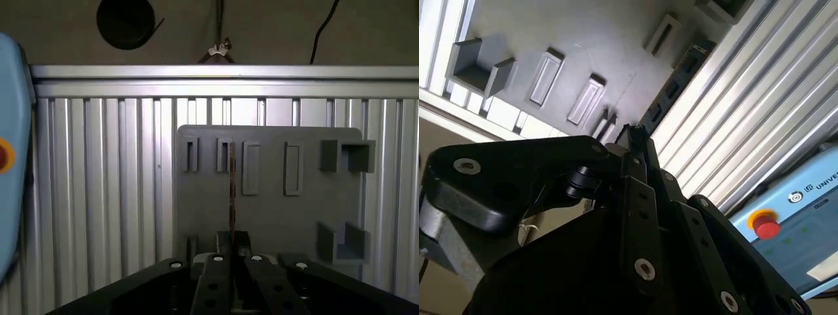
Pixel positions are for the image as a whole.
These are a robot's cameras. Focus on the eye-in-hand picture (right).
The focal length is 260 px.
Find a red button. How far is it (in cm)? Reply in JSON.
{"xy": [765, 225], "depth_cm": 30.9}
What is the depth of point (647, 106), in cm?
27.9
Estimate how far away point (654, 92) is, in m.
0.272
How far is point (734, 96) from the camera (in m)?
0.282
